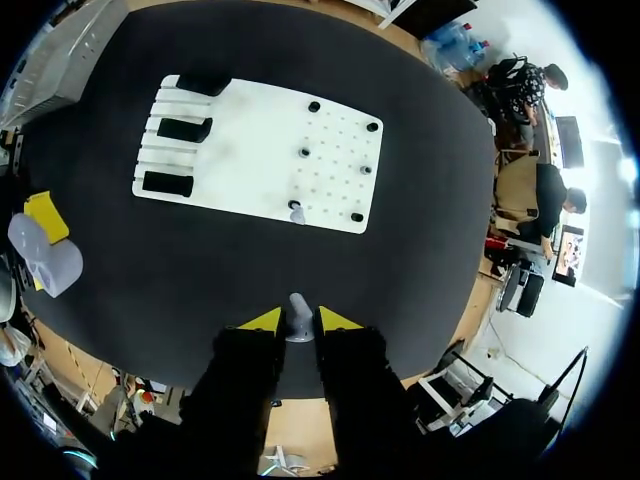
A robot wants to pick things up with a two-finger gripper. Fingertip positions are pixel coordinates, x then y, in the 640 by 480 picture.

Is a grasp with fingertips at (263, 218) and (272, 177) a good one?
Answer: No

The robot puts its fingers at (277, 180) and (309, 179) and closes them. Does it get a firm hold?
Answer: No

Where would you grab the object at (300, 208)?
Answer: [[277, 210], [308, 210]]

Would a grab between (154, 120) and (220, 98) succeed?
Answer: No

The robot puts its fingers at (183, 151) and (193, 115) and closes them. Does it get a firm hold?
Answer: Yes

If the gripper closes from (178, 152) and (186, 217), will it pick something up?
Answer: Yes

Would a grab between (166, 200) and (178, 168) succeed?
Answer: Yes

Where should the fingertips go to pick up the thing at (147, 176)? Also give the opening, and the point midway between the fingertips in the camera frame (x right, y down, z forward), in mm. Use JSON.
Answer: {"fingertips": [[170, 203], [176, 164]], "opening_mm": 42, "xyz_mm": [-145, -54, 191]}

